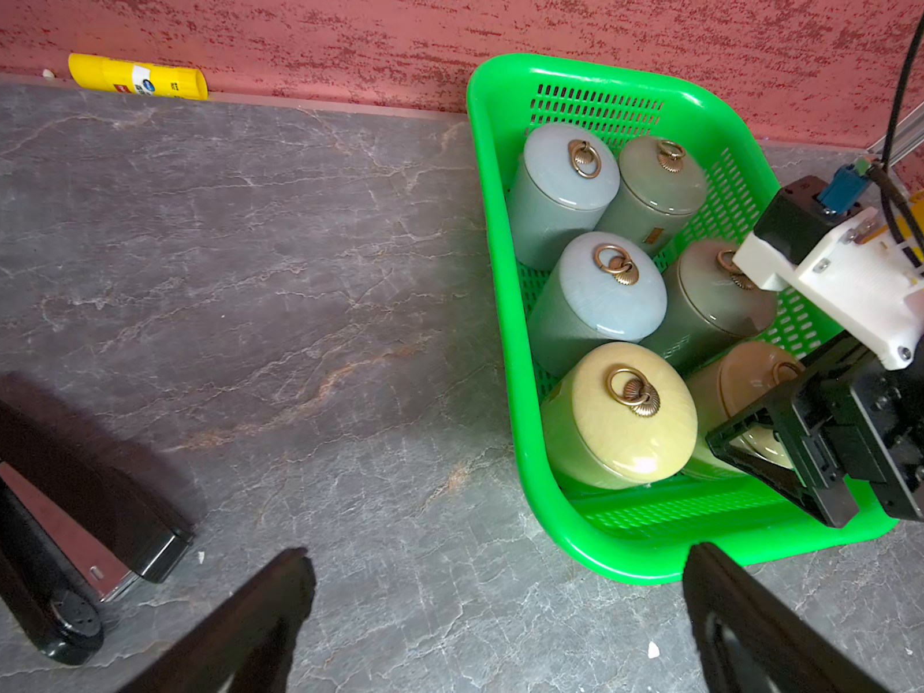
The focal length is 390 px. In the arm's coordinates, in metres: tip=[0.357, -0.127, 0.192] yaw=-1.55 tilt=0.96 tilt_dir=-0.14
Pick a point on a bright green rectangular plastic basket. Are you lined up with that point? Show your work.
Bright green rectangular plastic basket: at (758, 530)
Going straight down, the gripper lands at: (434, 559)
Gap right in the picture ~ 0.163 m
Gap up in the picture ~ 0.014 m
Picture right, in the arm's axes = (cos(yaw), sin(yaw)) = (cos(-1.55), sin(-1.55)) = (0.021, -1.000)
Picture up, in the arm's axes = (-sin(yaw), cos(yaw)) = (1.000, 0.021)
Move = gap right * picture right + gap up * picture up = 0.163 * (0.021, -1.000) + 0.014 * (1.000, 0.021) = (0.017, -0.163) m
Target = tip + move = (0.357, -0.127) + (0.017, -0.163) = (0.374, -0.290) m
Length of the move = sqrt(0.017**2 + (-0.163)**2) = 0.164 m
Lined up (within 0.02 m)? 0.164 >= 0.02, so no
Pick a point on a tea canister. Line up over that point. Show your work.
Tea canister: at (566, 179)
Going straight down, the gripper lands at: (434, 559)
Gap right in the picture ~ 0.070 m
Gap up in the picture ~ 0.234 m
Picture right, in the arm's axes = (cos(yaw), sin(yaw)) = (cos(-1.55), sin(-1.55)) = (0.021, -1.000)
Picture up, in the arm's axes = (-sin(yaw), cos(yaw)) = (1.000, 0.021)
Move = gap right * picture right + gap up * picture up = 0.070 * (0.021, -1.000) + 0.234 * (1.000, 0.021) = (0.235, -0.065) m
Target = tip + move = (0.357, -0.127) + (0.235, -0.065) = (0.592, -0.192) m
Length of the move = sqrt(0.235**2 + (-0.065)**2) = 0.244 m
Lined up to begin with (within 0.02 m)? 0.244 >= 0.02, so no
